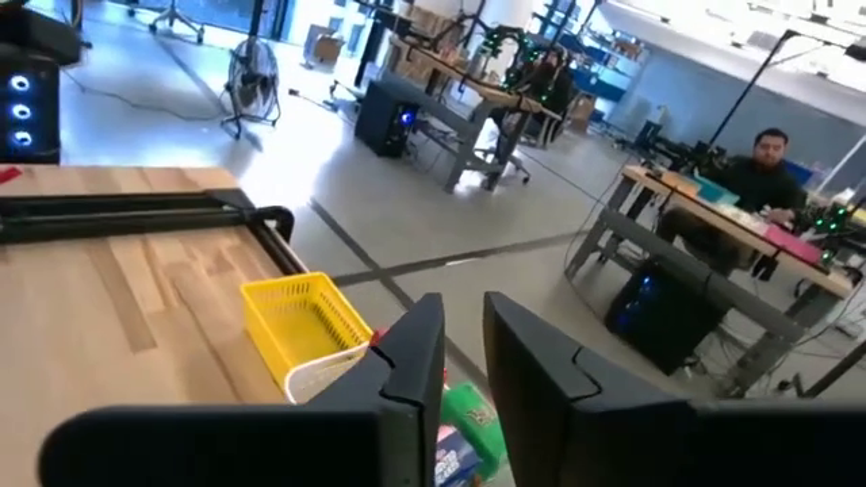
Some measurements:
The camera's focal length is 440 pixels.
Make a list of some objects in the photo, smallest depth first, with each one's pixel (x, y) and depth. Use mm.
- blue package: [456, 460]; 325 mm
- green package: [463, 407]; 375 mm
- yellow plastic basket: [299, 319]; 563 mm
- pink sheet: [774, 234]; 2347 mm
- black computer tower: [663, 315]; 2445 mm
- teal bin: [709, 191]; 2659 mm
- standing fan: [252, 84]; 3101 mm
- black computer tower: [384, 123]; 3522 mm
- cardboard box: [631, 50]; 5030 mm
- cardboard box: [326, 50]; 5199 mm
- cardboard box: [583, 108]; 5399 mm

